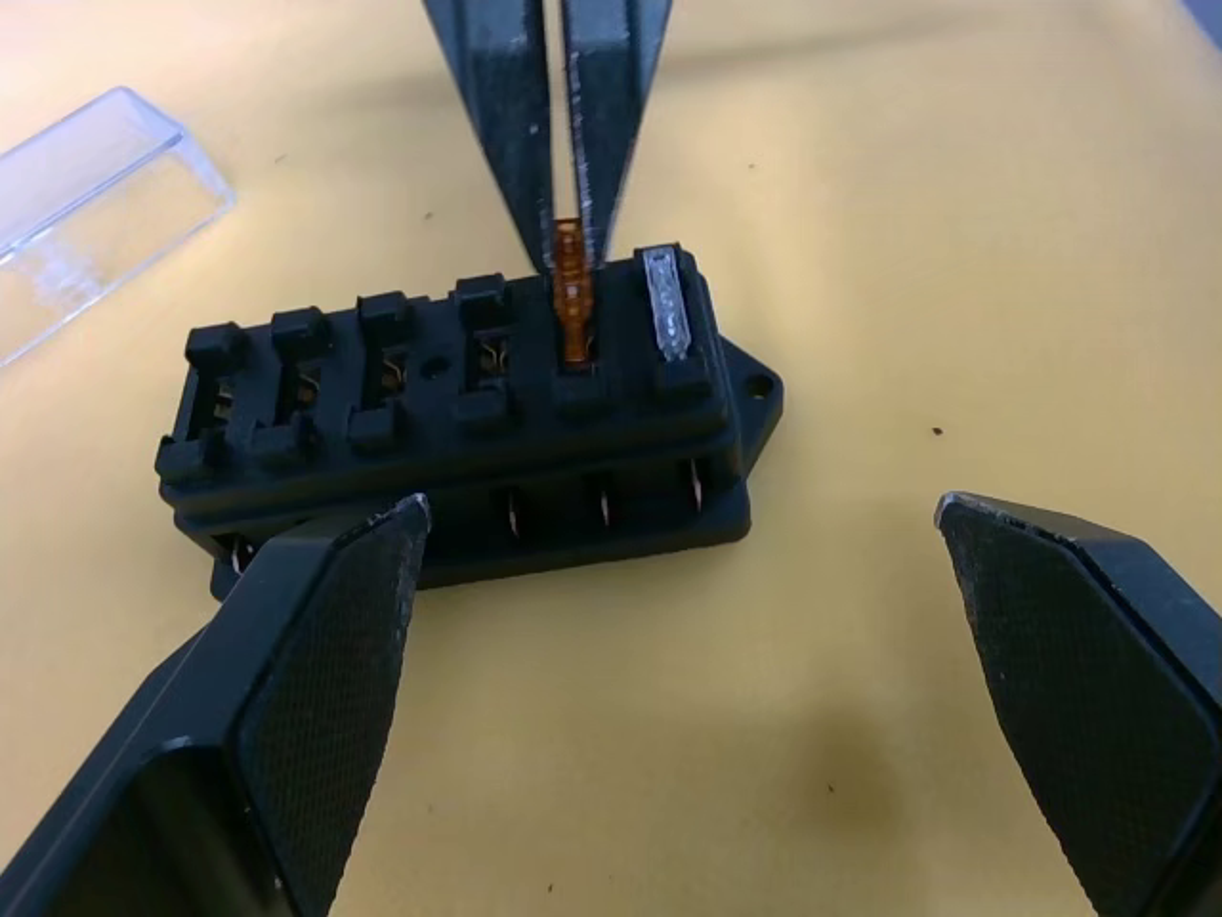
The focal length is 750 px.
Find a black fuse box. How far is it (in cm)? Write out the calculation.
Position in the image: (316, 411)
Edge pixels: (160, 479), (779, 381)
Apparent size = √((779 − 160)² + (479 − 381)²) = 627 px
True size ≈ 10.2 cm
Depth = focal length × true size / apparent size = 750 × 10.2 / 627 = 12.2 cm
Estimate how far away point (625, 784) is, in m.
0.109
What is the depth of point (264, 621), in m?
0.064
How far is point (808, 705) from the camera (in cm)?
10.9
